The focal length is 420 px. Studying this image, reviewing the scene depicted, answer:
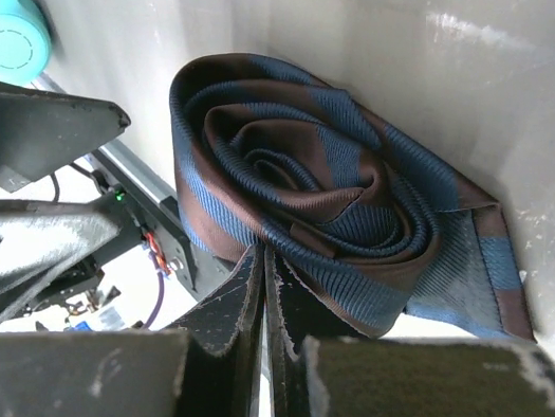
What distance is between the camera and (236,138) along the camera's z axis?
0.144m

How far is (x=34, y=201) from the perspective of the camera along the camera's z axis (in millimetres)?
135

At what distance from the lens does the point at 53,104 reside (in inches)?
6.64

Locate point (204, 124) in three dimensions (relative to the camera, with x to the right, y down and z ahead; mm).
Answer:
(-25, -29, 143)

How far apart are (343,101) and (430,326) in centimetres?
10.2

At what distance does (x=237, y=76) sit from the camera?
0.499 ft

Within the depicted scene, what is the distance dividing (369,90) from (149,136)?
8.57 inches

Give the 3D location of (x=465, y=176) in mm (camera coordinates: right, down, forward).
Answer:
(55, -9, 121)

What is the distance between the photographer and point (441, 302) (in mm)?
144

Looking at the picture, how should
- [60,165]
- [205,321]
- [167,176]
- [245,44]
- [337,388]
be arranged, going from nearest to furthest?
[337,388]
[205,321]
[245,44]
[60,165]
[167,176]

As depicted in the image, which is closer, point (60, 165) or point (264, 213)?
point (264, 213)

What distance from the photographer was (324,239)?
0.405 feet

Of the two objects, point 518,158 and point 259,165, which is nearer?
point 518,158

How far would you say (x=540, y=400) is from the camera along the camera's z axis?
31 mm

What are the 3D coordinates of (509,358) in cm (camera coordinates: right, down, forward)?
(1.9, 1.2, 3.3)

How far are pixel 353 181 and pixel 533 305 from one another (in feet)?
0.217

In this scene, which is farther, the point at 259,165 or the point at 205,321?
the point at 259,165

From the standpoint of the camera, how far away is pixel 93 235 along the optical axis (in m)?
0.141

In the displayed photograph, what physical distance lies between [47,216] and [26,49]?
288 mm

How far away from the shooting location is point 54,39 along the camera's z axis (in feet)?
1.226

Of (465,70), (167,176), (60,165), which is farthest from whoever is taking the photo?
(167,176)

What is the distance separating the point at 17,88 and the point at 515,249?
194mm

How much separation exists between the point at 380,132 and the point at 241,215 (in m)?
0.051
